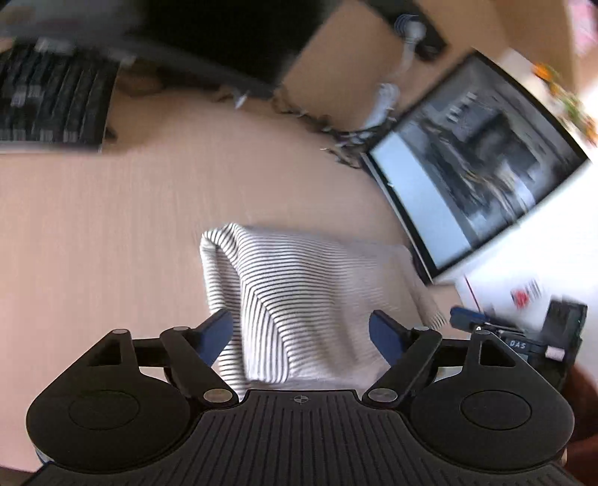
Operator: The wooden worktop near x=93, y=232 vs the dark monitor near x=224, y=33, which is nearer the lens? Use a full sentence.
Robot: Of the two, the wooden worktop near x=93, y=232 and the dark monitor near x=224, y=33, the one nearest the camera is the wooden worktop.
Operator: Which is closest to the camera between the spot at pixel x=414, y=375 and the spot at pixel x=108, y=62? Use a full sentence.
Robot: Of the spot at pixel x=414, y=375 and the spot at pixel x=108, y=62, the one in front from the camera's view is the spot at pixel x=414, y=375.
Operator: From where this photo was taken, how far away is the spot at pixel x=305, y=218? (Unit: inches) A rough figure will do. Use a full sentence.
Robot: Looking through the camera, the spot at pixel x=305, y=218 is about 14 inches away.
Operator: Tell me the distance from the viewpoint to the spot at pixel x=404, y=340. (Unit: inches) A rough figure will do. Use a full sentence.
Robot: The depth of the spot at pixel x=404, y=340 is 4 inches.
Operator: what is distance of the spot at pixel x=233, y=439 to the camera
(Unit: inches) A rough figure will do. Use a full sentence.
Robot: The spot at pixel x=233, y=439 sits 2 inches from the camera.
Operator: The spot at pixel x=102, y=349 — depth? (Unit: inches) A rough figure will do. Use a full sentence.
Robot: The camera's distance to the spot at pixel x=102, y=349 comes out to 3 inches.
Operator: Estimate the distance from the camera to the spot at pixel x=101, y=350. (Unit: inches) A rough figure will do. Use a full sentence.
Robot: Relative to the camera, the spot at pixel x=101, y=350 sits at a depth of 3 inches.
